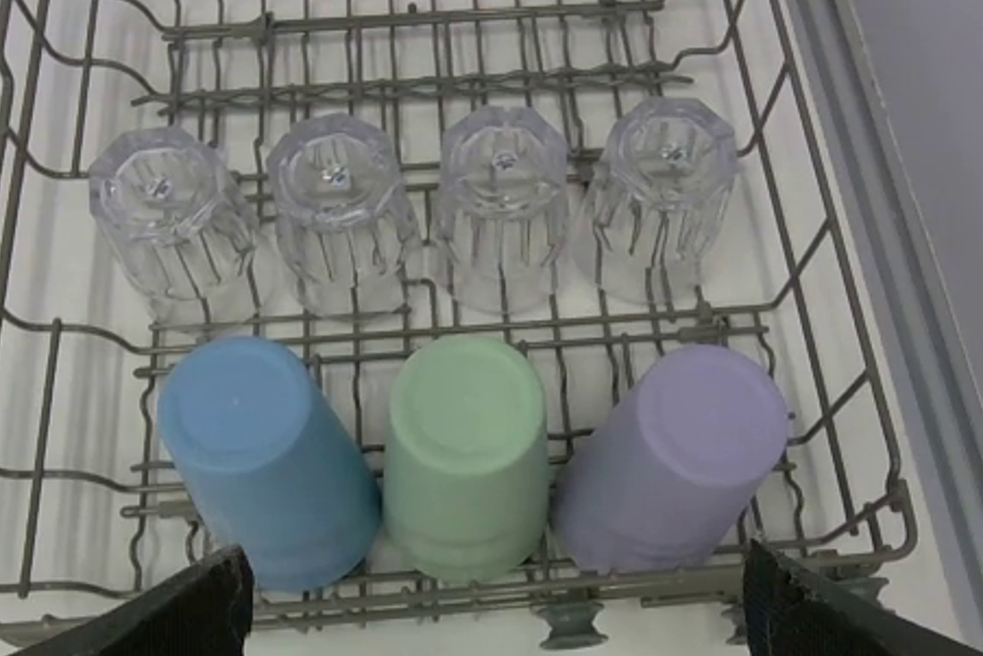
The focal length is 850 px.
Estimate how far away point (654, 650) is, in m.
0.43
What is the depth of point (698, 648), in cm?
43.4
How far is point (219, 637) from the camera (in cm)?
13.2
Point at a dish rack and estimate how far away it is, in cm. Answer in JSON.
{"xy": [227, 31], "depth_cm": 56.8}
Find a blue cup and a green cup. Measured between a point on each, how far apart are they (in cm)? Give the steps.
Blue cup: pixel (280, 482), depth ≈ 33.1 cm
Green cup: pixel (465, 450), depth ≈ 32.0 cm
Offset in the image plane ≈ 7.4 cm
Depth offset = 33.1 − 32.0 = 1.1 cm
Straight-line distance = √(offset in the image plane² + depth offset²) = √(7.4² + 1.1²) = 7.5 cm
